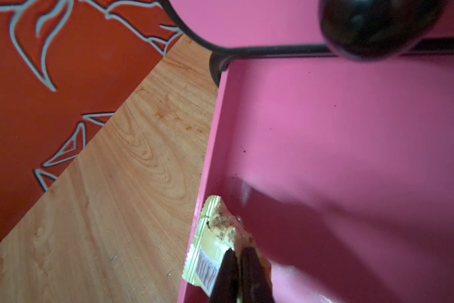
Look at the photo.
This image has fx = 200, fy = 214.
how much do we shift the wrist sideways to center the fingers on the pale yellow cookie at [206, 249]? 1.8 centimetres to the left
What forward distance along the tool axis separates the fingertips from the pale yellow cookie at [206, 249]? 1.0 centimetres
